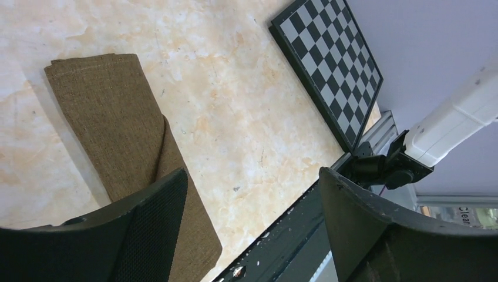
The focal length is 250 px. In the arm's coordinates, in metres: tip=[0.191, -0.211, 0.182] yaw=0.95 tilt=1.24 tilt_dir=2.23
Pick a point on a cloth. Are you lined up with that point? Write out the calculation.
Cloth: at (116, 120)
Spot straight below the gripper: (152, 189)
Offset right in the image ~ -0.051 m
Offset up in the image ~ 0.061 m
Image right, in the arm's axes = (cos(yaw), sin(yaw)) = (cos(0.95), sin(0.95)) = (0.582, 0.813)
Image up, in the arm's axes = (-sin(yaw), cos(yaw)) = (-0.813, 0.582)
Move = offset right * image right + offset up * image up = -0.051 * (0.582, 0.813) + 0.061 * (-0.813, 0.582) = (-0.079, -0.006) m
New position = tip + move = (0.191, -0.211) + (-0.079, -0.006) = (0.112, -0.217) m
Distance to move = sqrt((-0.079)**2 + (-0.006)**2) = 0.079 m
Lined up (within 0.02 m)? 0.079 >= 0.02, so no
